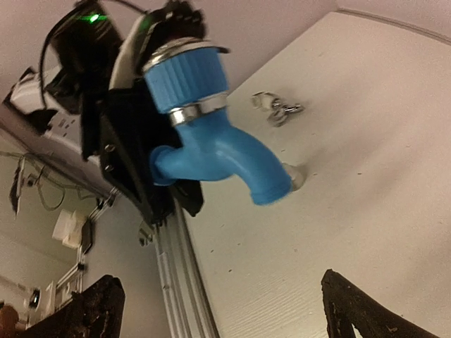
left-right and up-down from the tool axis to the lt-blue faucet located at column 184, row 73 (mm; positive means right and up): [-18, 81]
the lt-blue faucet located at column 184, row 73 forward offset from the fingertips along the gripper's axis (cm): 5
